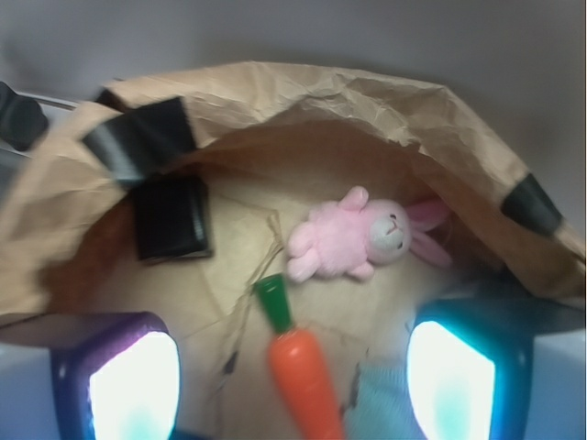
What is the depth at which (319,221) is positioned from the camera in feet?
0.54

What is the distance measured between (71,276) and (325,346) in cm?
15.4

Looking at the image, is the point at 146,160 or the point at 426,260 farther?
the point at 426,260

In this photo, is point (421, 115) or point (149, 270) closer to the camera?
point (421, 115)

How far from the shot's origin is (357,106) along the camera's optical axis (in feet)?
0.39

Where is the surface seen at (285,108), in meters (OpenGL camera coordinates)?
(0.003, 0.045, -0.118)

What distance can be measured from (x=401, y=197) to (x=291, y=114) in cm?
9.0

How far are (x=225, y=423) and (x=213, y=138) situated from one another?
0.15 meters

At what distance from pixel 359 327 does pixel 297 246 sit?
0.219ft

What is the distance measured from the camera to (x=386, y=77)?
0.12 metres

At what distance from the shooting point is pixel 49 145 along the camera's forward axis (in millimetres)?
93

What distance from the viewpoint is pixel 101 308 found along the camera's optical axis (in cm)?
18.2

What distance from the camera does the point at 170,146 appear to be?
0.11 m

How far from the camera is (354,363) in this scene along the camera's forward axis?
176 mm

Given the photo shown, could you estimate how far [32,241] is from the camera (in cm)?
9.0

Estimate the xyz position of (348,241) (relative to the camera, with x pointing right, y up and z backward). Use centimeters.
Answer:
(3.8, -0.9, -16.3)

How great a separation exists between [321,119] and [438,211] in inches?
3.61

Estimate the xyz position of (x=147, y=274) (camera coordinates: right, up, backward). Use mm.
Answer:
(-82, -31, -187)

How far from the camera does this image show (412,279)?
0.19 meters

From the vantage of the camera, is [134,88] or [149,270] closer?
[134,88]

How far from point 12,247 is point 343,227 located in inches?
5.53
